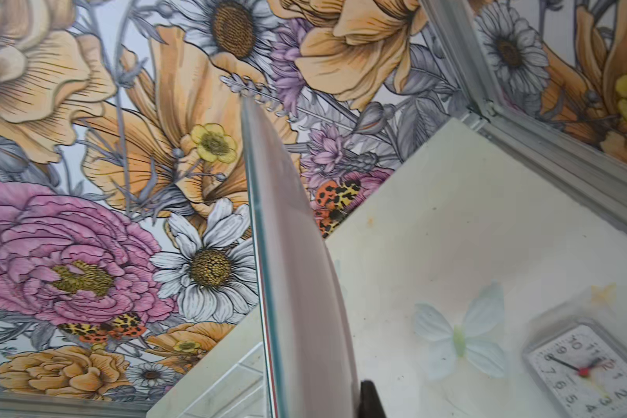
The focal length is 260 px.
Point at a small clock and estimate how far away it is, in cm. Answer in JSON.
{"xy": [597, 382], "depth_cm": 18.2}
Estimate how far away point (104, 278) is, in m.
0.510
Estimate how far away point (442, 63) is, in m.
0.405
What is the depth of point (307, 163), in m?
0.456
